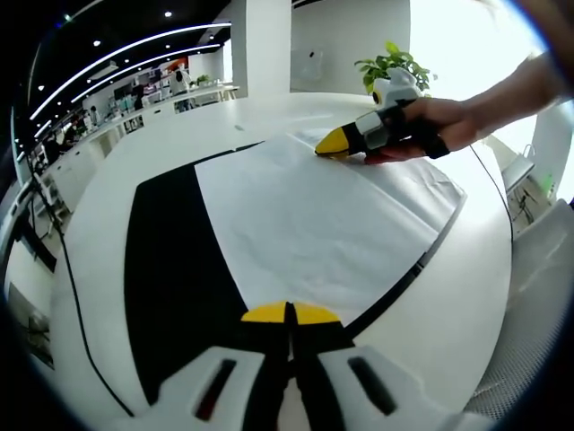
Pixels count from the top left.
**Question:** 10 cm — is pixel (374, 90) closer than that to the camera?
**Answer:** no

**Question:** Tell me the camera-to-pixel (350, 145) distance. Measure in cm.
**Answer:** The z-distance from the camera to pixel (350, 145) is 22.4 cm.

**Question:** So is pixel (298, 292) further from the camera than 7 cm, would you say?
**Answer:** yes

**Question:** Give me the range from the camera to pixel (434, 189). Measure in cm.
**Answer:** Pixel (434, 189) lies at roughly 21.4 cm from the camera.

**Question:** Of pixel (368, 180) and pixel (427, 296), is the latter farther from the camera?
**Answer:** no

